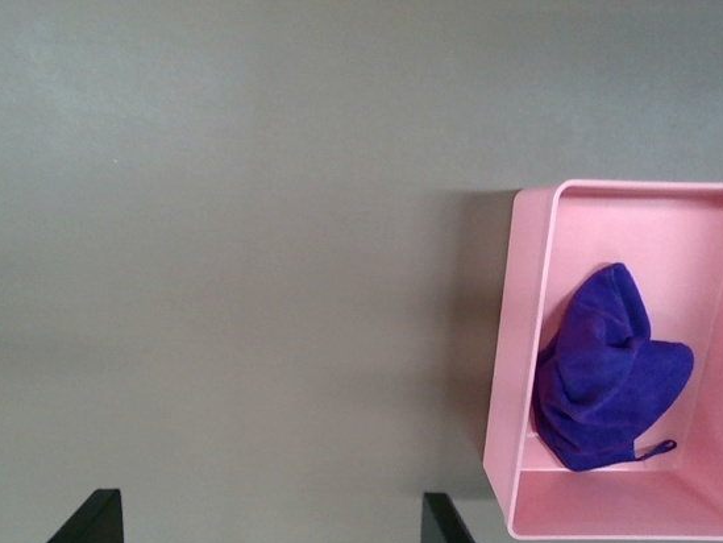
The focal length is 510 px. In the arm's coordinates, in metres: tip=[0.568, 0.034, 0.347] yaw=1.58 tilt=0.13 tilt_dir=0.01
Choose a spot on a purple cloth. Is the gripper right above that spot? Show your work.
Purple cloth: pixel (605, 382)
Where the gripper would land: (296, 293)
Error right in the picture ≈ 0.288 m
Error up in the picture ≈ -0.079 m
Picture right, in the arm's axes = (cos(yaw), sin(yaw)) = (cos(1.58), sin(1.58)) = (-0.009, 1.000)
Picture up, in the arm's axes = (-sin(yaw), cos(yaw)) = (-1.000, -0.009)
Move = error right × picture right + error up × picture up = 0.288 × (-0.009, 1.000) + (-0.079) × (-1.000, -0.009) = (0.076, 0.289) m
Target = tip + move = (0.568, 0.034) + (0.076, 0.289) = (0.644, 0.323) m
Length of the move = √(0.076² + 0.289²) = 0.299 m
Lined up (within 0.02 m)? 0.299 ≥ 0.02, so no
